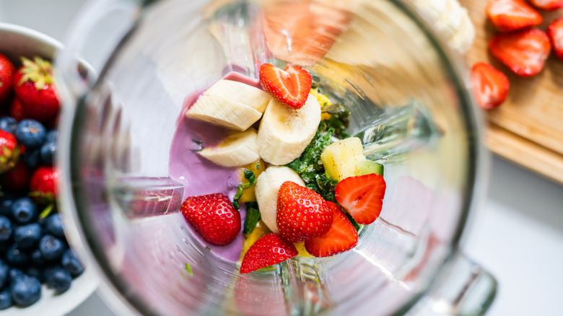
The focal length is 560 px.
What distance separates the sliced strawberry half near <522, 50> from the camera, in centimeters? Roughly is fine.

39 cm

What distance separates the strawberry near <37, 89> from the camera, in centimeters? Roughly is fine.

32 cm

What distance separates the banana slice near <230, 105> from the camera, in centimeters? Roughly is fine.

25 cm

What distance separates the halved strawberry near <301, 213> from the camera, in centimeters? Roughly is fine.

25 cm

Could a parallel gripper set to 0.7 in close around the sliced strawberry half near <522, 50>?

No

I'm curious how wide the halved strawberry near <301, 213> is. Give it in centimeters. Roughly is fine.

3 cm

